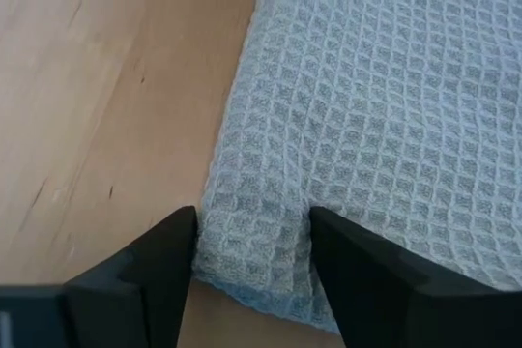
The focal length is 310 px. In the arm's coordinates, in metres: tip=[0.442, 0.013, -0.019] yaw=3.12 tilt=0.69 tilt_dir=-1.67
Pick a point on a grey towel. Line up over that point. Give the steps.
Grey towel: at (377, 126)
Spot straight below the gripper: (250, 227)
Gap right in the picture ≈ 0.048 m
Gap up in the picture ≈ 0.038 m
Picture right, in the arm's axes = (cos(yaw), sin(yaw)) = (cos(3.12), sin(3.12)) = (-1.000, 0.022)
Picture up, in the arm's axes = (-sin(yaw), cos(yaw)) = (-0.022, -1.000)
Move = gap right × picture right + gap up × picture up = 0.048 × (-1.000, 0.022) + 0.038 × (-0.022, -1.000) = (-0.049, -0.037) m
Goal = tip + move = (0.442, 0.013) + (-0.049, -0.037) = (0.393, -0.024) m
Distance to move = √((-0.049)² + (-0.037)²) = 0.061 m
Lined up before moving (within 0.02 m)? 0.061 ≥ 0.02, so no
